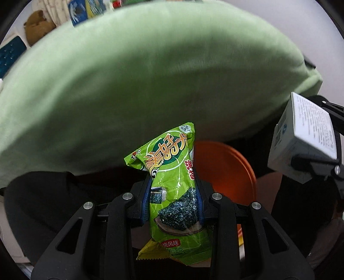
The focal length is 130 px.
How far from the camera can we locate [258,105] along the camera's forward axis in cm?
20.1

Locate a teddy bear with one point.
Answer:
[38,28]

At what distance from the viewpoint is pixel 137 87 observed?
0.406 feet

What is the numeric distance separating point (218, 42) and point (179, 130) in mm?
101

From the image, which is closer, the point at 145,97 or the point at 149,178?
the point at 149,178

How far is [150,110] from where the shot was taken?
0.154 meters

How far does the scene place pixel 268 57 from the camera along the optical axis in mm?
121

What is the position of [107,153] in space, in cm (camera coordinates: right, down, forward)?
(-10.7, 2.0, 19.6)

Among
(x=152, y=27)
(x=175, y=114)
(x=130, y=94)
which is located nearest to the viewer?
(x=152, y=27)

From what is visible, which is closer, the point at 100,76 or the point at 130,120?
the point at 100,76

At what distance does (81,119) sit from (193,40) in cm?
14.7

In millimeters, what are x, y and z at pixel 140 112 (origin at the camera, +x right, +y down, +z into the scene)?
(-39, -33, 153)

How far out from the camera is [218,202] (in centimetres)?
7.0

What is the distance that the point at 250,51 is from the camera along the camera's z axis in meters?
0.114

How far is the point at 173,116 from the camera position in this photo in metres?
0.174

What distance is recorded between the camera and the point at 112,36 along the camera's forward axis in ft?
0.275

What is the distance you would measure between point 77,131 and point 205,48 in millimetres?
178

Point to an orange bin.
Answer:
[226,172]

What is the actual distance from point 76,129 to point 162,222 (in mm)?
146

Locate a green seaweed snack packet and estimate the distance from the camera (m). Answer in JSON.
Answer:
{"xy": [172, 183], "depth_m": 0.090}
